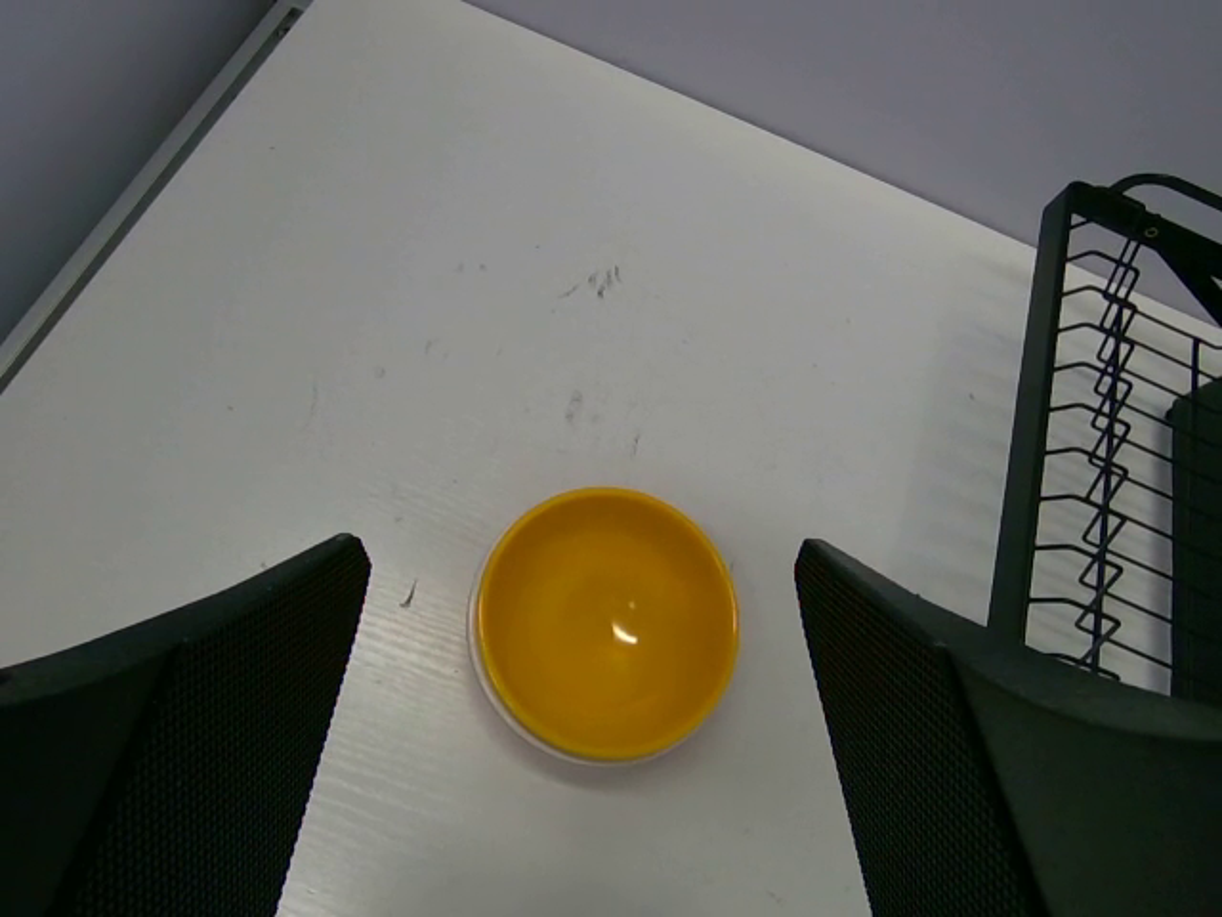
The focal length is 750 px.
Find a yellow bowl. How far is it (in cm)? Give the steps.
Location: (604, 610)
Edges: (605, 488), (605, 761)
Span in the image = 761 - 488 = 273 px
Physical span: about 11.2 cm
Depth = focal length * physical span / span in the image = 750 * 11.2 / 273 = 30.8 cm
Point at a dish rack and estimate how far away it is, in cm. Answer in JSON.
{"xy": [1110, 543], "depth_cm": 44.9}
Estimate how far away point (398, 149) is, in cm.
45.4
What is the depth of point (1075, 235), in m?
0.406
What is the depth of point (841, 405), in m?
0.449
